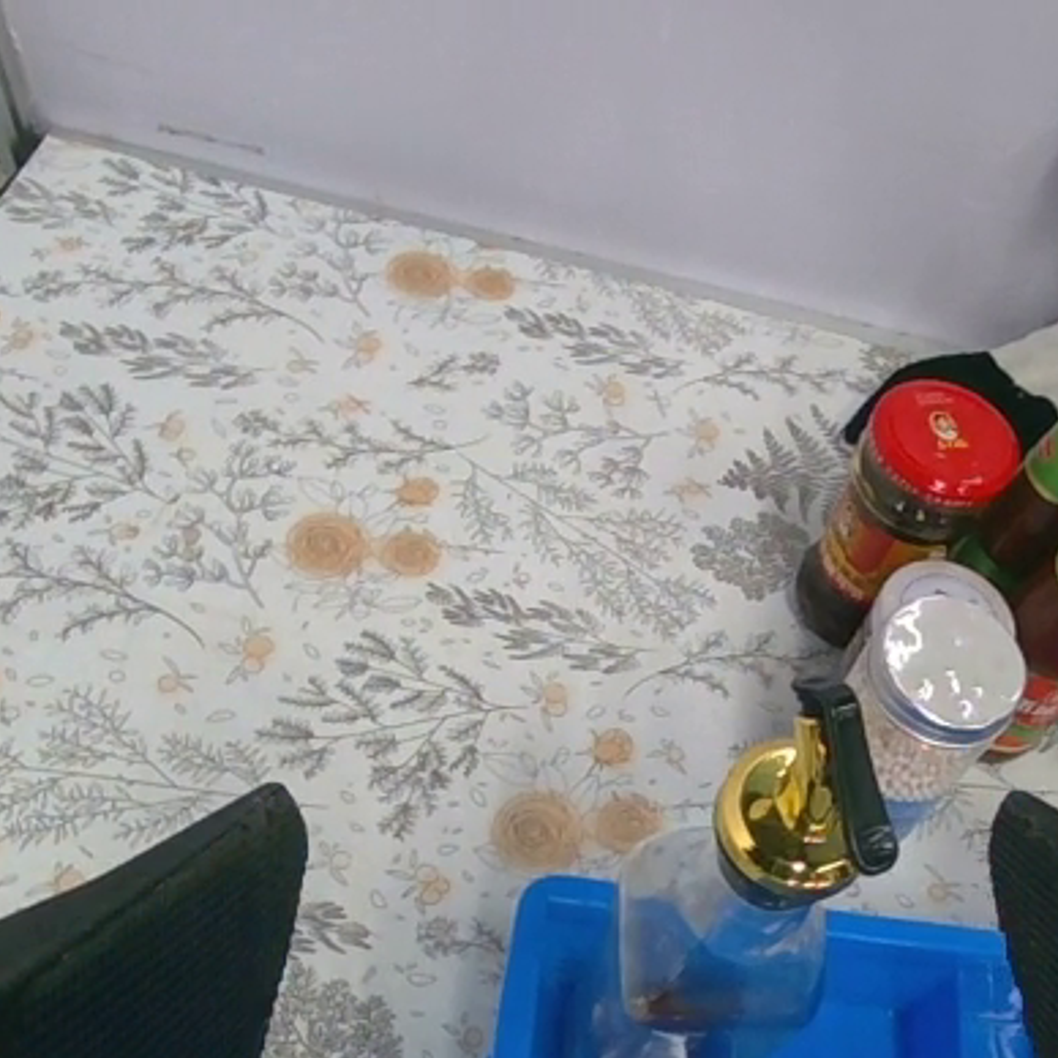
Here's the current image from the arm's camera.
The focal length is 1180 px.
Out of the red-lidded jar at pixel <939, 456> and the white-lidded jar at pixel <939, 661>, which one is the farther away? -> red-lidded jar
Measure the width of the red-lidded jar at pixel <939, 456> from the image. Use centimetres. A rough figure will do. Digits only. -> 5
